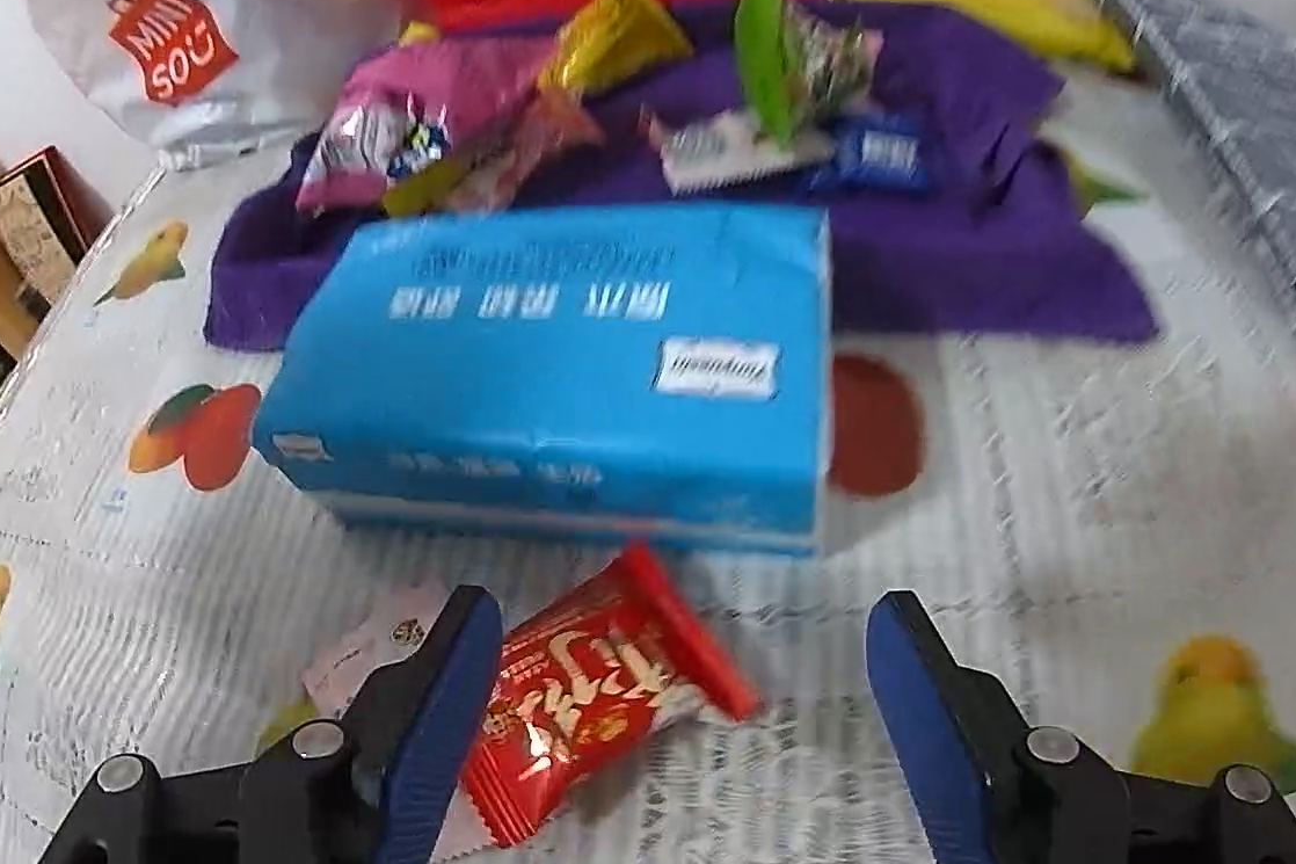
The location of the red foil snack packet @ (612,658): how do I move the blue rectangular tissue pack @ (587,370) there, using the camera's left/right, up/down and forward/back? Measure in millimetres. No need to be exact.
right by 6 mm / down by 67 mm / back by 3 mm
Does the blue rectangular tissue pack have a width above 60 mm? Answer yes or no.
yes
